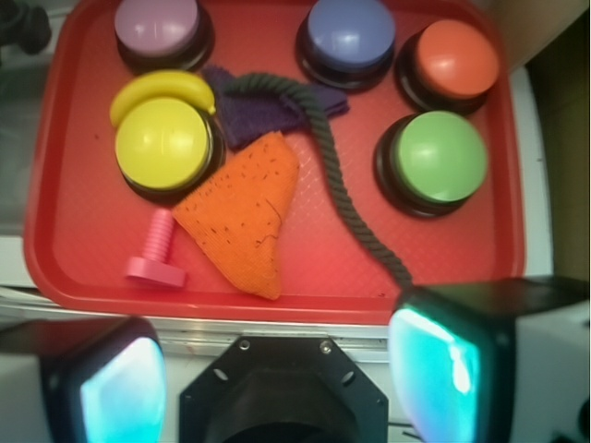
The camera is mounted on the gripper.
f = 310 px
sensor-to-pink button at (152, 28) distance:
23.8 cm
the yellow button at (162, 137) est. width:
7.0 cm
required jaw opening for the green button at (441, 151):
7.1 cm
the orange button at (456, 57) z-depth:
22.7 cm
